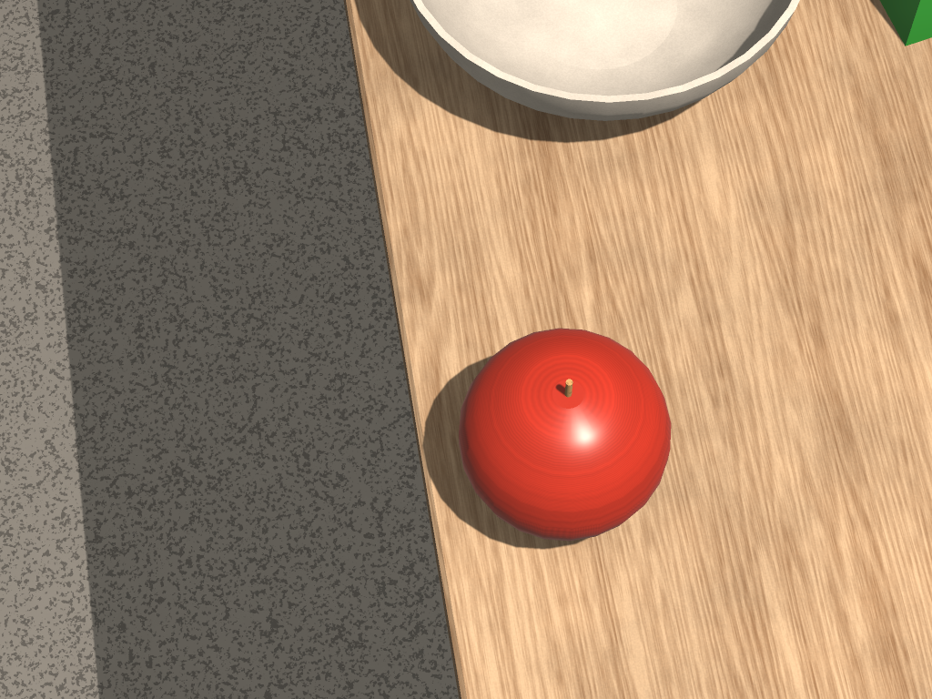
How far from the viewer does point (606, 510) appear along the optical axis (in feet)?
2.466

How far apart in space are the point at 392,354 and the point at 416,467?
0.111m

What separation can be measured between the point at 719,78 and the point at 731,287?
0.282ft

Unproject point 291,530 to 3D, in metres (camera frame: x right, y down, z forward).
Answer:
(-0.150, 0.155, 1.784)

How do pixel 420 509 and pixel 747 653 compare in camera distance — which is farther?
pixel 420 509

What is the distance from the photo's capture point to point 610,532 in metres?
0.799

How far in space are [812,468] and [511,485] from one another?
0.134 metres

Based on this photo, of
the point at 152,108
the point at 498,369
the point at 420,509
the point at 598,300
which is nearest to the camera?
the point at 498,369

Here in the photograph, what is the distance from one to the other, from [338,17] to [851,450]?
1.281 m

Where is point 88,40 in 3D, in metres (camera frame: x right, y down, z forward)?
(-0.364, -0.298, 2.001)

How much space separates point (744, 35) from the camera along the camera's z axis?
2.856 feet

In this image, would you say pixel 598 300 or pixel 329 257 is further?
pixel 329 257

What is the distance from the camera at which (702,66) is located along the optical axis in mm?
874

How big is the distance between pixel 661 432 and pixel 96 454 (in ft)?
3.710

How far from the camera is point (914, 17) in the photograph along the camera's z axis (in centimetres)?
87.5

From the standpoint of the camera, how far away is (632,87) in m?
0.878

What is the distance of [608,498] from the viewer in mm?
748

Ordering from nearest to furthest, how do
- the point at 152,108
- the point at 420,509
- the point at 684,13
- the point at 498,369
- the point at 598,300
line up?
the point at 498,369 → the point at 598,300 → the point at 684,13 → the point at 420,509 → the point at 152,108

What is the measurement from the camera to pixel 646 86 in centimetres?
87.7

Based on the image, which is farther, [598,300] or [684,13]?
[684,13]

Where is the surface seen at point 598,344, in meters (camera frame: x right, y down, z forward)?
(0.049, -0.002, 0.761)

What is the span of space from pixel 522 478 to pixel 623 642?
0.272 ft

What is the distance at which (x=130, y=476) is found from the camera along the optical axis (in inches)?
71.12
